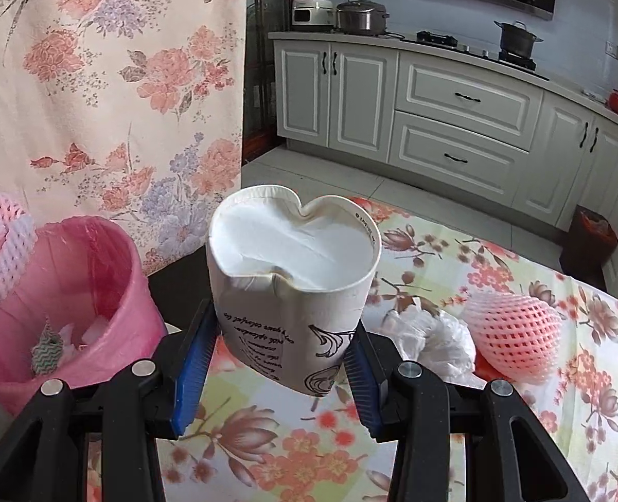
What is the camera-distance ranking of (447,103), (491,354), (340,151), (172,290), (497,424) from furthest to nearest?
(340,151) > (447,103) > (172,290) > (491,354) > (497,424)

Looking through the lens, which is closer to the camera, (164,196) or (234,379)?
(234,379)

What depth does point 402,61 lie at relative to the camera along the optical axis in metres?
1.320

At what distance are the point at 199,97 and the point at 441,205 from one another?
1.430 meters

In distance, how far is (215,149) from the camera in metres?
0.590

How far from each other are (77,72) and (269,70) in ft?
6.395

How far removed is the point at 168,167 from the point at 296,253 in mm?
512

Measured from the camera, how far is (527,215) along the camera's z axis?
55.69 inches

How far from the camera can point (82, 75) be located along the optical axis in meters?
0.291

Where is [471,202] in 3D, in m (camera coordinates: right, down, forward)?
(0.904, -0.252, 1.576)

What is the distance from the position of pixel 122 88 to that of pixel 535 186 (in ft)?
5.624

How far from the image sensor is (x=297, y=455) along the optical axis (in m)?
0.216

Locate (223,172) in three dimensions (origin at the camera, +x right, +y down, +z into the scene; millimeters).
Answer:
(-178, -164, 634)

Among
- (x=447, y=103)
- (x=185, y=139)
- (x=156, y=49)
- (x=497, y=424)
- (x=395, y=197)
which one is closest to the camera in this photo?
(x=497, y=424)

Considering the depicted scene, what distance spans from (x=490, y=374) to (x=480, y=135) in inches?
56.32

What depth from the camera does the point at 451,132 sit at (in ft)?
4.612

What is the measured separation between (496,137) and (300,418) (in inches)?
61.24

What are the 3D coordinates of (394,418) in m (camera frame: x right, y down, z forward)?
(0.022, 0.041, 0.067)

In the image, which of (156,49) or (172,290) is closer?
(156,49)

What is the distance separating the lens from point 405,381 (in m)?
0.074

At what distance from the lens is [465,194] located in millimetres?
1572

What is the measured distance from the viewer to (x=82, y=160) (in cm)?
35.4
